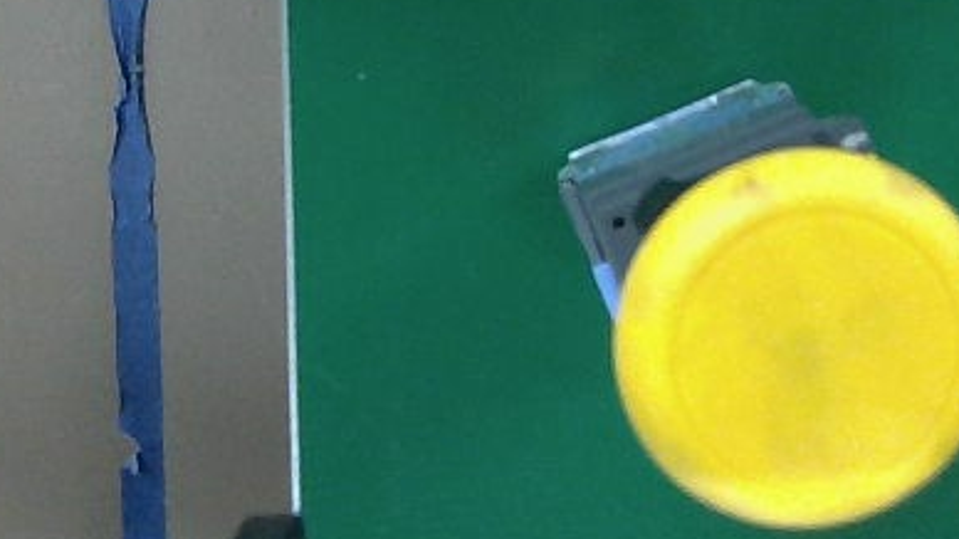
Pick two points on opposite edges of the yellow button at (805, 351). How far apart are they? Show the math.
True size: about 4.7 cm
Edges: (805, 149), (805, 527)
Apparent size = 527 - 149 = 378 px
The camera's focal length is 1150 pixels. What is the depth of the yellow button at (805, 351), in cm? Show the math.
Depth = focal length * true size / apparent size = 1150 * 4.7 / 378 = 14.3 cm
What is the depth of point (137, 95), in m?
0.249
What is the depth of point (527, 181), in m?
0.183
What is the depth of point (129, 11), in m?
0.247
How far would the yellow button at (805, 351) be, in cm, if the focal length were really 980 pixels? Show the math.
Depth = focal length * true size / apparent size = 980 * 4.7 / 378 = 12.2 cm
